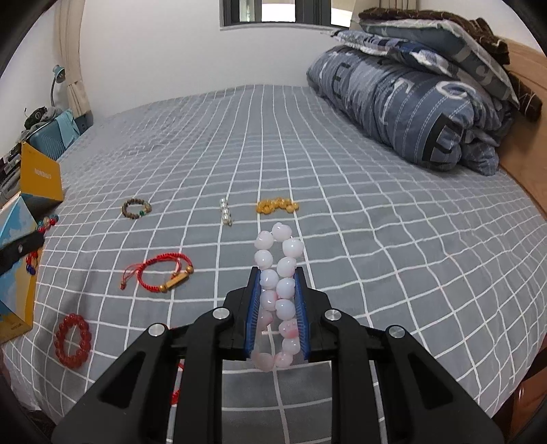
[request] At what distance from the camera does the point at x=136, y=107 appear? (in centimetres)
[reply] The point at x=136, y=107 sits about 88.6 cm away.
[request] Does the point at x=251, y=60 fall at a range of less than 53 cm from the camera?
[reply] no
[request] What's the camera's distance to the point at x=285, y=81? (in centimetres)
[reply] Depth: 94.9 cm.
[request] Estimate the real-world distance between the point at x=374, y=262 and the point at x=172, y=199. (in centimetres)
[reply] Looks like 31.2 cm.
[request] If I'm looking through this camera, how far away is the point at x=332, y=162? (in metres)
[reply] It's roughly 0.410 m from the lens.
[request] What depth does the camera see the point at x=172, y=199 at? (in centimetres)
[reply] The point at x=172, y=199 sits about 31.5 cm away.
